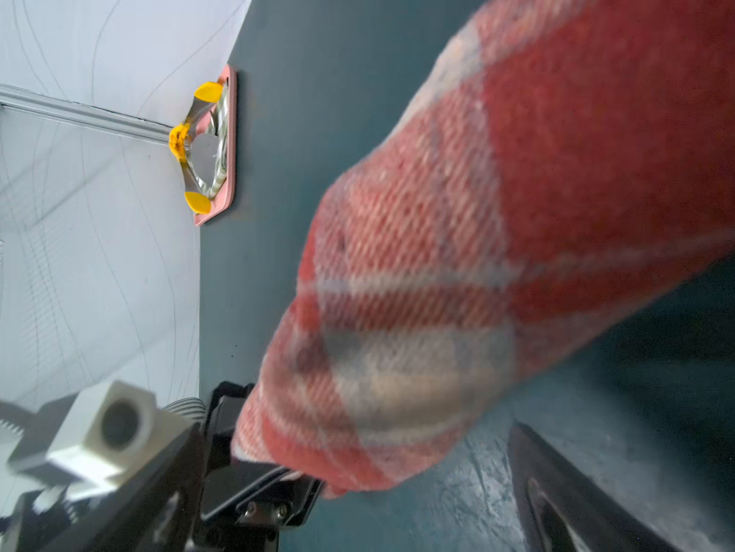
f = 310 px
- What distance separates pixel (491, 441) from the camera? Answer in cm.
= 15
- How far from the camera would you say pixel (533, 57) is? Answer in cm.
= 6
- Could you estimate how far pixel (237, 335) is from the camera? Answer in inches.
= 17
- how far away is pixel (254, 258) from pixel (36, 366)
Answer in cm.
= 55
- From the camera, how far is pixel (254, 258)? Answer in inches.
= 15
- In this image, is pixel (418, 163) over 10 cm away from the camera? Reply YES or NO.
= NO
